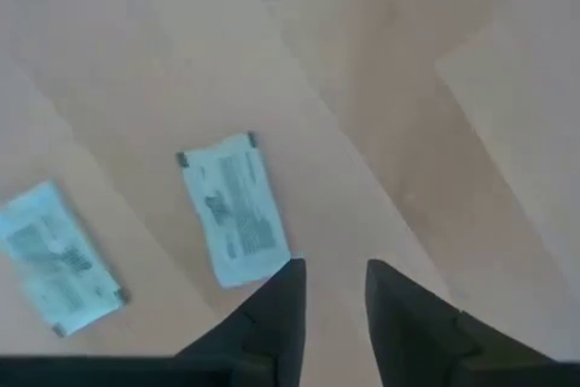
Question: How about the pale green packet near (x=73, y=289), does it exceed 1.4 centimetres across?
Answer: yes

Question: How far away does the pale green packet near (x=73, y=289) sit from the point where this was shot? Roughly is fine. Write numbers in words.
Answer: seventeen centimetres

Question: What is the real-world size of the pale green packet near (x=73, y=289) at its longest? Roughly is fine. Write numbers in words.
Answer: six centimetres

